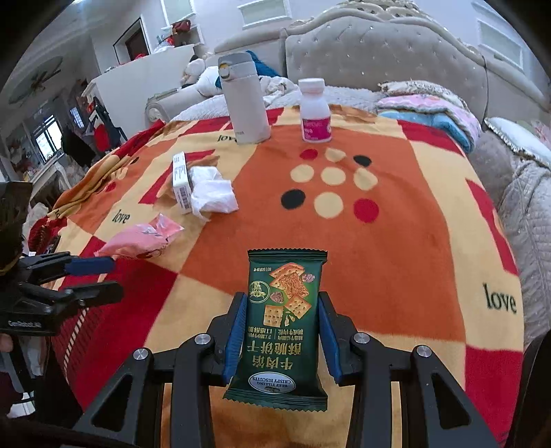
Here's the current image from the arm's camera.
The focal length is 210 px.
Operator: Determine whether the spot at [454, 190] is located at a distance greater than 10 centimeters from the camera. Reply YES or NO.
Robot: YES.
Operator: What depth does the camera see the spot at [302, 206] at? In cm, please. Roughly is fine.
Robot: 22 centimeters, roughly.
Operator: Let me know whether the spot at [288, 95] is farther from the camera than 170 centimeters. Reply YES or NO.
Robot: NO.
Operator: distance the spot at [302, 206] and the spot at [237, 227]
In cm, please. Roughly is fine.
Robot: ~7 centimeters
Operator: Of the spot at [141, 263] and the spot at [153, 174], which is a longer way from the camera?
Robot: The spot at [153, 174] sits farther back.
Operator: I'd like the distance from the camera to the spot at [168, 220]. In cm, please. Roughly is fine.
Robot: 20 centimeters.
Operator: Tell me the distance between the spot at [454, 190] and the spot at [168, 220]. In cm, please. Roughly is fine.
Robot: Close to 35 centimeters.
Operator: Compute the depth of the spot at [237, 227] in camera coordinates. In cm, please. Roughly is fine.
Robot: The spot at [237, 227] sits about 22 centimeters away.
